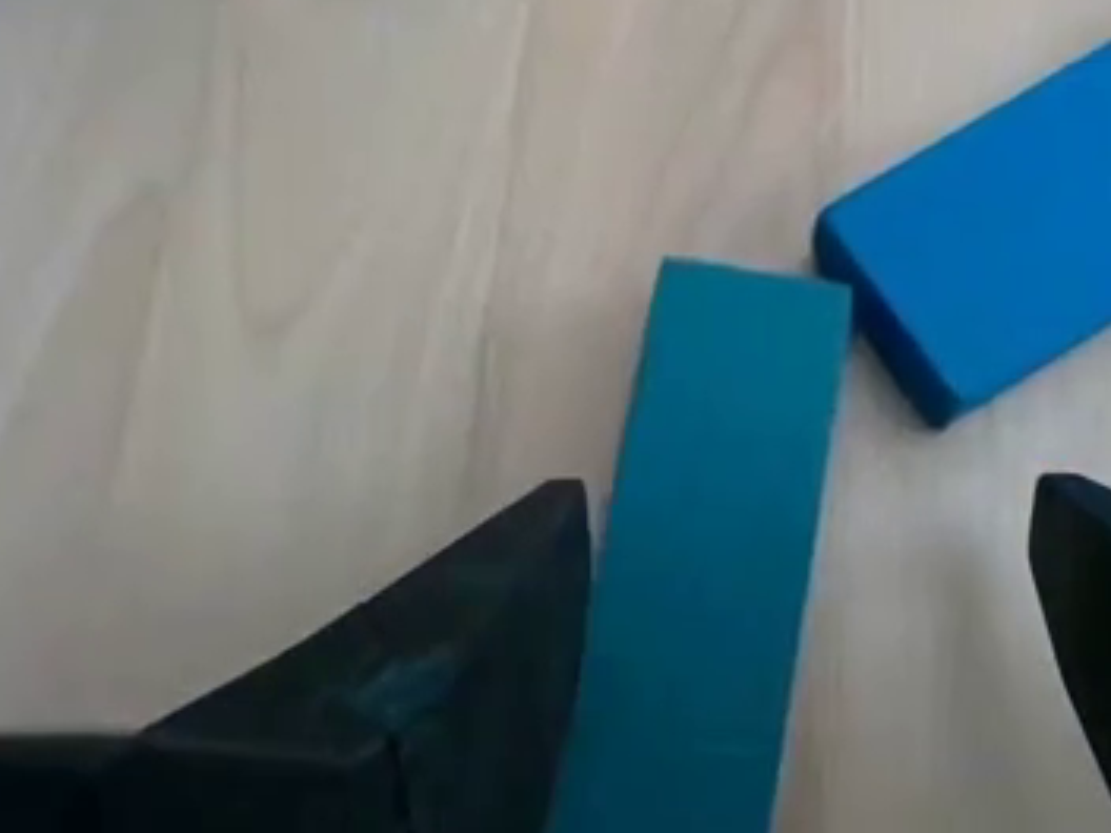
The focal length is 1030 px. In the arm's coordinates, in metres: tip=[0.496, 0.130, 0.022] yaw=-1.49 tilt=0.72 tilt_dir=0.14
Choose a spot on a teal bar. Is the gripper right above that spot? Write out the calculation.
Teal bar: at (705, 601)
Spot straight below the gripper: (800, 554)
Gap right in the image ≈ -0.010 m
Gap up in the image ≈ -0.005 m
Image right, in the arm's axes = (cos(yaw), sin(yaw)) = (cos(-1.49), sin(-1.49)) = (0.081, -0.997)
Image up, in the arm's axes = (-sin(yaw), cos(yaw)) = (0.997, 0.081)
Move = gap right × image right + gap up × image up = -0.010 × (0.081, -0.997) + (-0.005) × (0.997, 0.081) = (-0.006, 0.010) m
Goal = tip + move = (0.496, 0.130) + (-0.006, 0.010) = (0.490, 0.140) m
Distance to move = √((-0.006)² + 0.010²) = 0.012 m
Lined up (within 0.02 m)? 0.012 < 0.02, so yes
